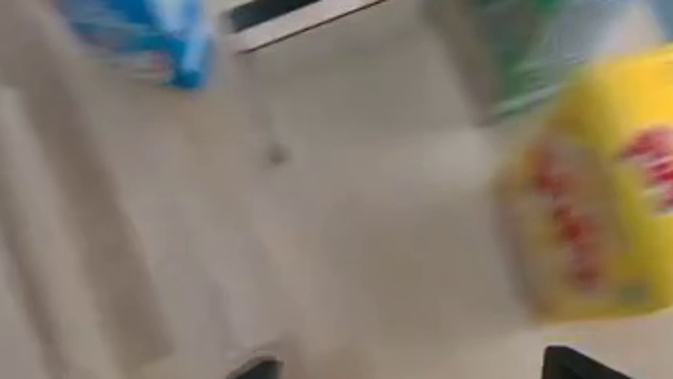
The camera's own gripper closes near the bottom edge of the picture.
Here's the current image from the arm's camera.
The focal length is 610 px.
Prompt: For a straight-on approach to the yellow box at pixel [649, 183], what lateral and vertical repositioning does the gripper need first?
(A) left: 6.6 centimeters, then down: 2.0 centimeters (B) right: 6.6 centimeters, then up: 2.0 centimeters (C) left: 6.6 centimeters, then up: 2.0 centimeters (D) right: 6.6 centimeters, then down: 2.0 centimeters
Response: B

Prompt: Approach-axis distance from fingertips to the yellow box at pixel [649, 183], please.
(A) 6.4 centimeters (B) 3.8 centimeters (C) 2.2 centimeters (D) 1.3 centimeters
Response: A

